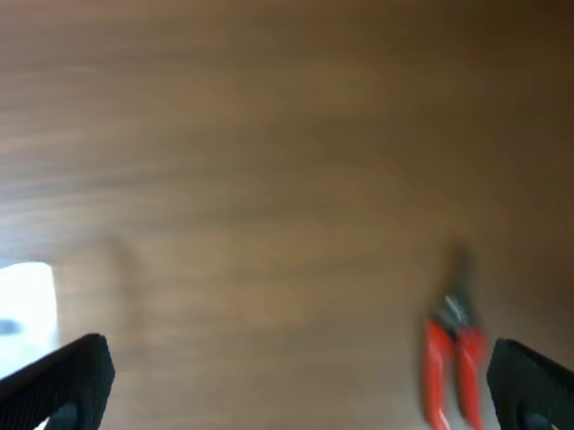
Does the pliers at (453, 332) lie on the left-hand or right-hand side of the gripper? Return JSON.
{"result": "right"}

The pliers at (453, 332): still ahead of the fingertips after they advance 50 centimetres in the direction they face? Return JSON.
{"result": false}

